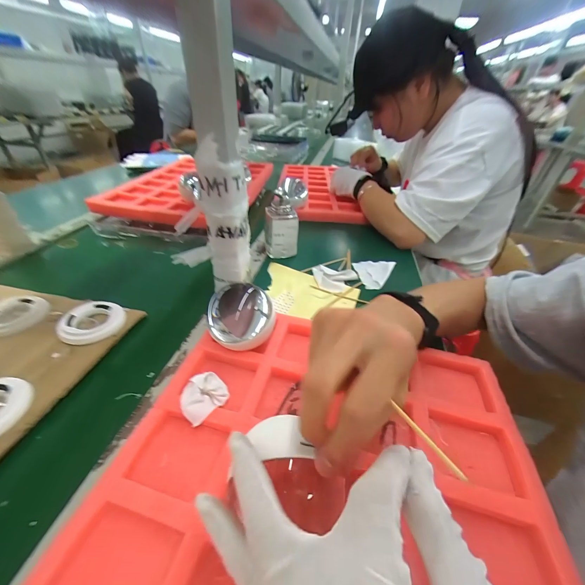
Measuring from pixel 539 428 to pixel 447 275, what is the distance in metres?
0.836

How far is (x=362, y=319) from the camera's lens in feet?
0.531

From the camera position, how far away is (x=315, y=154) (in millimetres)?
1470

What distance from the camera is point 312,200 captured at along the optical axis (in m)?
0.728

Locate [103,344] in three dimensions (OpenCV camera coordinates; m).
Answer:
(-0.235, 0.065, 0.322)

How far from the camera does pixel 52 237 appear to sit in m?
0.536

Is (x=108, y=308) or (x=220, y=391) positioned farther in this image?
(x=108, y=308)

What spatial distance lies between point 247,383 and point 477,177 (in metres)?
0.585

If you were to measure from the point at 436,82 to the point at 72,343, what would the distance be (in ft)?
2.709

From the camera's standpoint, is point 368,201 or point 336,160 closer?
point 368,201

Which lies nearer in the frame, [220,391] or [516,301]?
[220,391]

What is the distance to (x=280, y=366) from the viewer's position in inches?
10.95

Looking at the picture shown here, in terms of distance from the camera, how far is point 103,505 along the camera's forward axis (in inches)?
7.17

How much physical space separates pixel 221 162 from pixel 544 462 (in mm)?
1145

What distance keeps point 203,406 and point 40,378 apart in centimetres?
19.3

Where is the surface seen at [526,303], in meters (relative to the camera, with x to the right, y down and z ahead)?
(0.271, 0.013, 0.299)

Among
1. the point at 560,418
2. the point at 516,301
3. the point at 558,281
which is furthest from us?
the point at 560,418

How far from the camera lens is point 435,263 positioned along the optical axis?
72.0 cm

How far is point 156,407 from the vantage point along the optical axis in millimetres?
238

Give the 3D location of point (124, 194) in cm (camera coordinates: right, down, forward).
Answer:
(-41.4, -24.3, 63.7)

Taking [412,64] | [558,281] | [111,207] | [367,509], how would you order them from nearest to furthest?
[367,509] → [558,281] → [111,207] → [412,64]

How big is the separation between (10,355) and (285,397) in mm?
326

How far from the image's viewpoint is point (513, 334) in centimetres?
30.9
